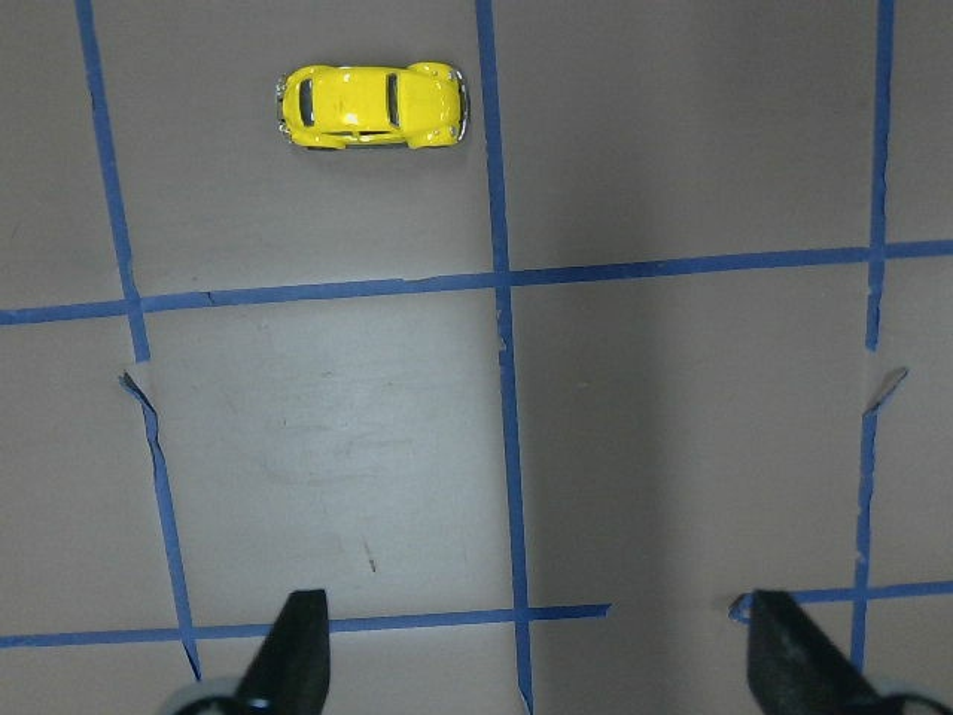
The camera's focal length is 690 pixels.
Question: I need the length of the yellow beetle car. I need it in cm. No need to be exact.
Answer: ~11 centimeters.

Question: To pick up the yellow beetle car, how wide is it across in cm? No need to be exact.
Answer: ~4 centimeters.

